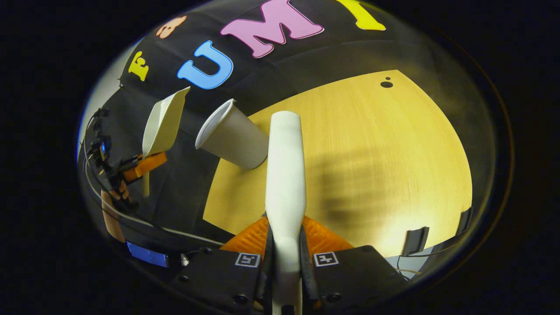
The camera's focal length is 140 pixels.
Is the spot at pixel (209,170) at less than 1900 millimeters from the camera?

Yes

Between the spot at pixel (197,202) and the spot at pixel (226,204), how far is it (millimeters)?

Roughly 632 millimeters

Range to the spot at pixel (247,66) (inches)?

Roughly 21.4 inches

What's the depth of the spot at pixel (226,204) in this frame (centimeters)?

Roughly 58.3 centimeters

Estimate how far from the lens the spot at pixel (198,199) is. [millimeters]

Roughly 997 millimeters

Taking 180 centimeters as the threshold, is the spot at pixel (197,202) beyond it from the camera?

No

